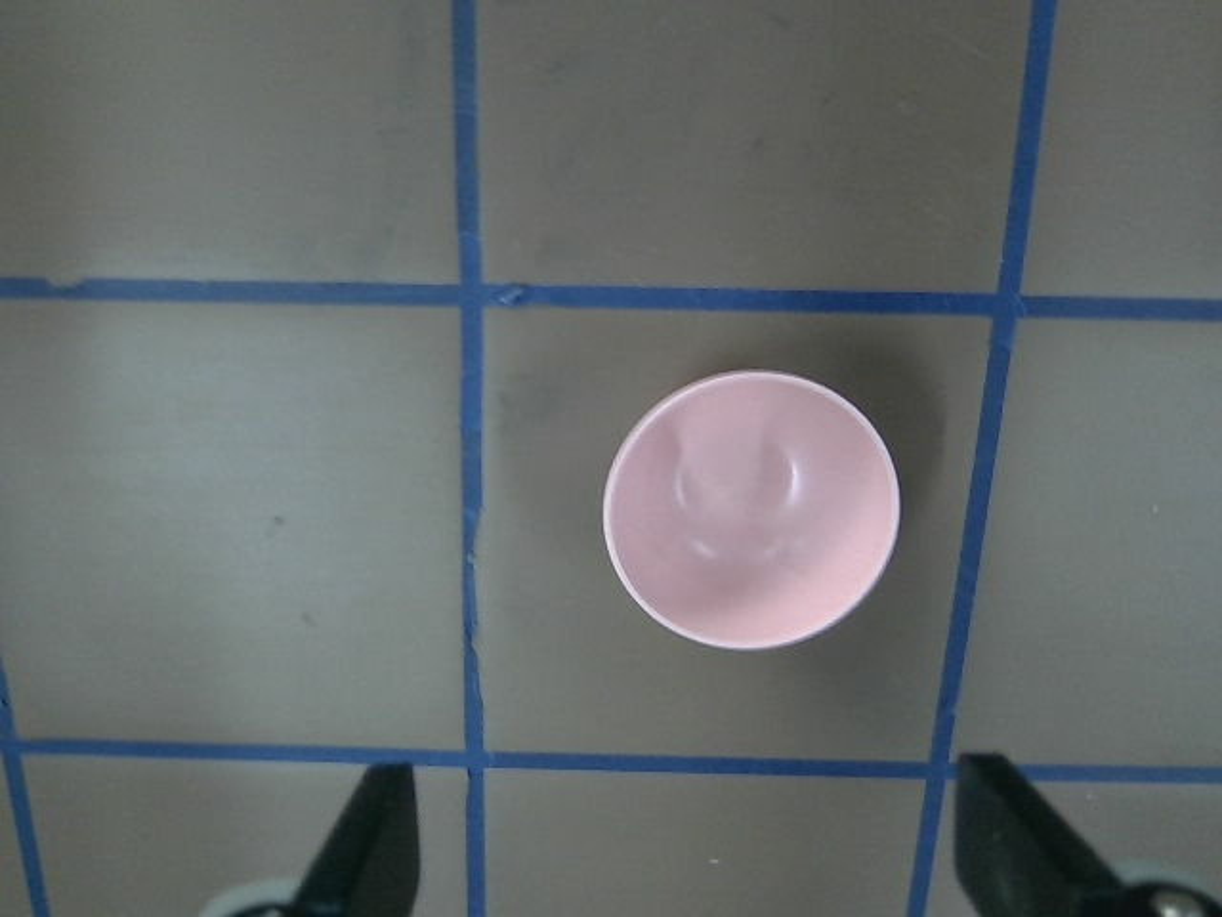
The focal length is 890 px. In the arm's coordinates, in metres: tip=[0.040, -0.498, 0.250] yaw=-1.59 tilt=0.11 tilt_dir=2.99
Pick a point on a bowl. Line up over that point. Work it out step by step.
Bowl: pixel (753, 491)
Spot straight below the gripper: (652, 476)
Gap right in the picture ≈ 0.046 m
Gap up in the picture ≈ -0.011 m
Picture right, in the arm's axes = (cos(yaw), sin(yaw)) = (cos(-1.59), sin(-1.59)) = (-0.019, -1.000)
Picture up, in the arm's axes = (-sin(yaw), cos(yaw)) = (1.000, -0.019)
Move = gap right × picture right + gap up × picture up = 0.046 × (-0.019, -1.000) + (-0.011) × (1.000, -0.019) = (-0.012, -0.046) m
New position = tip + move = (0.040, -0.498) + (-0.012, -0.046) = (0.028, -0.544) m
Length of the move = √((-0.012)² + (-0.046)²) = 0.048 m
Lined up before the move (within 0.02 m)? 0.048 ≥ 0.02, so no
